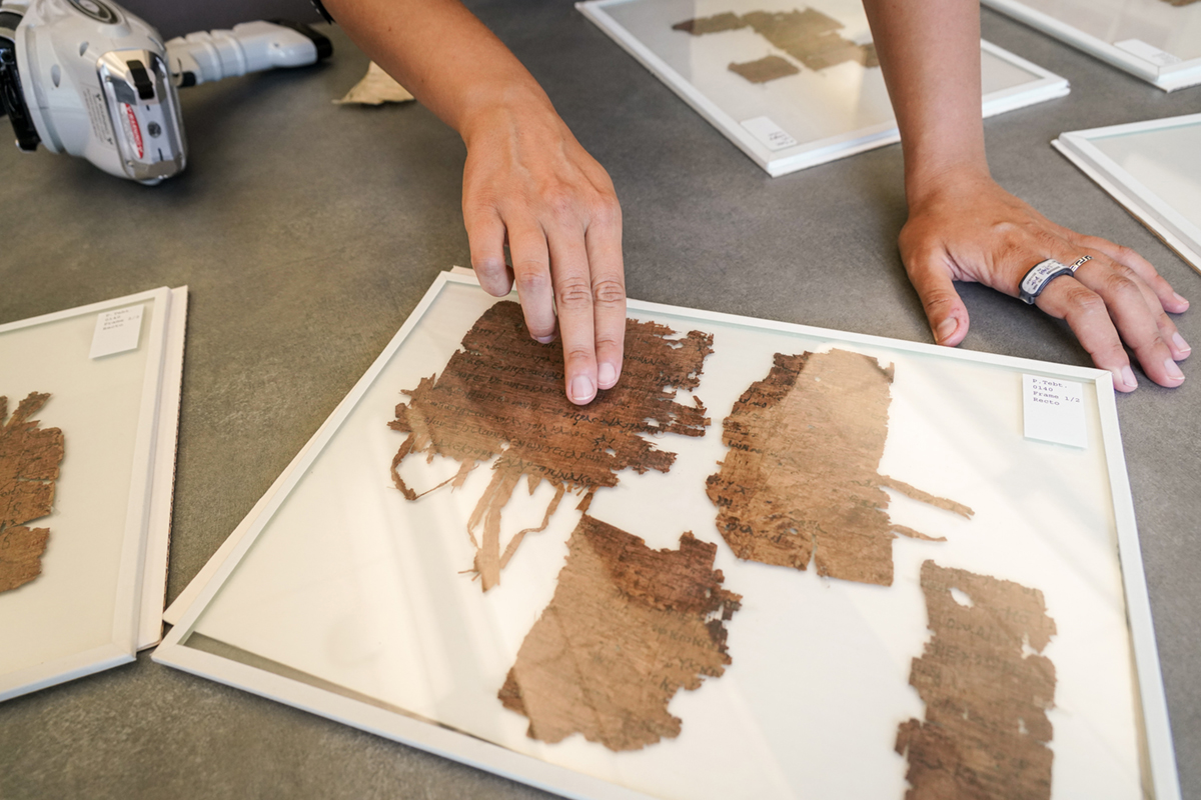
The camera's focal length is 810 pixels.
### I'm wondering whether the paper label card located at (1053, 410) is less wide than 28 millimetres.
No

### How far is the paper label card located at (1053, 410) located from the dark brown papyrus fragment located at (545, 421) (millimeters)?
About 282 millimetres

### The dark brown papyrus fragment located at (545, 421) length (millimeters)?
About 184 millimetres

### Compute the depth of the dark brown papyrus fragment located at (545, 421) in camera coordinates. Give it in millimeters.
About 466 millimetres

